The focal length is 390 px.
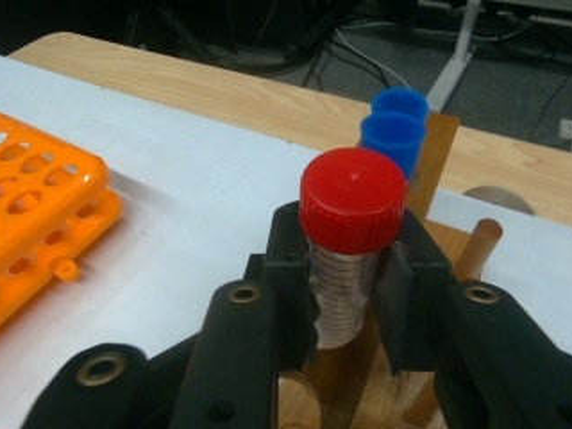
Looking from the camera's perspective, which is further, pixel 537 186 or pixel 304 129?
pixel 304 129

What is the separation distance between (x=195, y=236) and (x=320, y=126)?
0.511ft

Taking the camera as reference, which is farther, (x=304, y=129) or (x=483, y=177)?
(x=304, y=129)

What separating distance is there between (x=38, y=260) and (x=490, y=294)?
225mm

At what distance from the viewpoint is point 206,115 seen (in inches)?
14.14

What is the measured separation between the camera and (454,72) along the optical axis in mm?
1396

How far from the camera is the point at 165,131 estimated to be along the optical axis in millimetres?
315

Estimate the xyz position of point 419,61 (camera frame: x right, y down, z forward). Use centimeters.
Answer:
(53.2, -61.1, 152.5)

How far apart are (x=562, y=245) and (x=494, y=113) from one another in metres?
1.244

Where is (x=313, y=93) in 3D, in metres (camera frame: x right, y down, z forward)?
(0.027, -0.115, 0.369)

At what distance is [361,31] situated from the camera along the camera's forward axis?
1.717 m

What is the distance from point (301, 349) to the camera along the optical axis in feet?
0.260

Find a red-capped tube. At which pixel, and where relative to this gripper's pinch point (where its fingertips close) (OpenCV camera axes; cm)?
(351, 245), offset (-0.1, 0.0, -3.6)

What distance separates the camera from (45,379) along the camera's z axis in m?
0.193

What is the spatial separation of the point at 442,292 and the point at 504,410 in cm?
2.7

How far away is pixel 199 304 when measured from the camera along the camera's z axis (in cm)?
21.2

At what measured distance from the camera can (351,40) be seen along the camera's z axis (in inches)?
66.14

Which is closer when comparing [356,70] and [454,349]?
[454,349]
